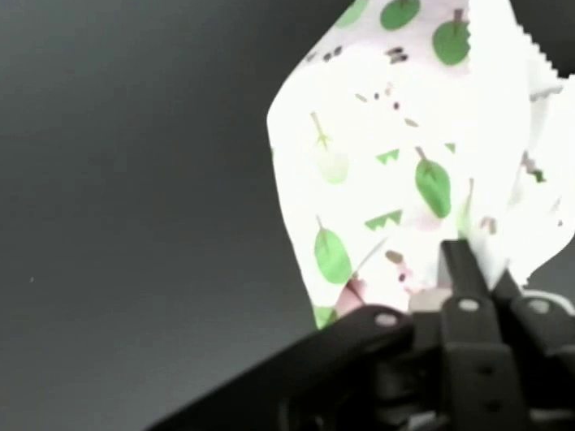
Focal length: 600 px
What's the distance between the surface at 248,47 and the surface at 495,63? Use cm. About 12.3 cm apart.
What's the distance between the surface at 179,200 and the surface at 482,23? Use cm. About 18.2 cm apart.
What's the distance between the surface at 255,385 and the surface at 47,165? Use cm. About 22.7 cm apart.
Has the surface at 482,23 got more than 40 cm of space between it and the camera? no
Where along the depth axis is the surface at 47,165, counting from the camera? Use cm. I'd estimate 29.5 cm.
